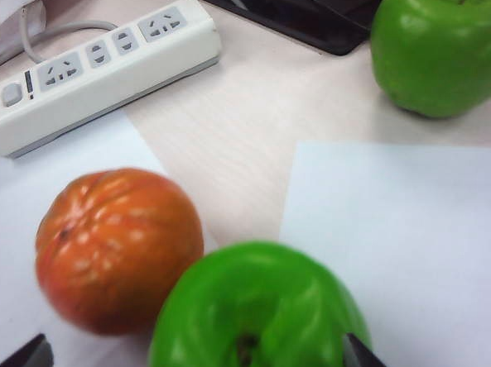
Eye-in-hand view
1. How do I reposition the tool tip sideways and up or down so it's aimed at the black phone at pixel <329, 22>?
I'd say 81 millimeters right and 40 millimeters up.
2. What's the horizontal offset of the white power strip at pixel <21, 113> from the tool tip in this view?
About 149 millimeters left, I think.
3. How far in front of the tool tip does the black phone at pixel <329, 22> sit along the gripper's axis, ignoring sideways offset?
Approx. 262 millimeters.
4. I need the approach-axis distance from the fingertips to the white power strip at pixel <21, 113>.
About 201 millimeters along the axis.
